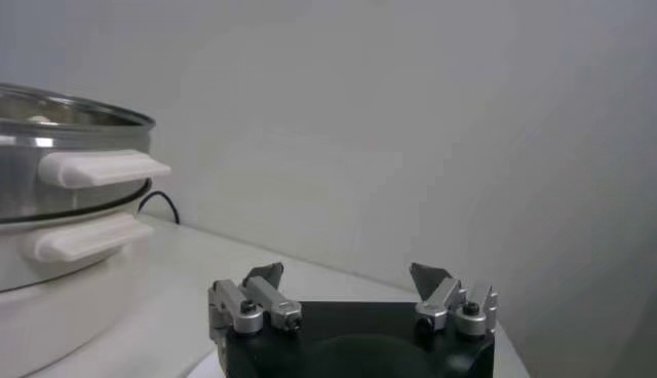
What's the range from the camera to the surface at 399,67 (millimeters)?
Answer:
Maybe 543 millimeters.
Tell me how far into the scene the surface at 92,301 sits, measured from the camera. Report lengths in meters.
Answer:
It's roughly 0.316 meters from the lens.
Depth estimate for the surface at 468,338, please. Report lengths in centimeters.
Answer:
It's 14.5 centimeters away.
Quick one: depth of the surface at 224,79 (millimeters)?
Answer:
The camera is 605 millimeters from the surface at 224,79.
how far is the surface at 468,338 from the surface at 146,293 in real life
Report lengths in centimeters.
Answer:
Straight line: 42.5 centimeters.
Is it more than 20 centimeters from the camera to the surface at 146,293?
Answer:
Yes.
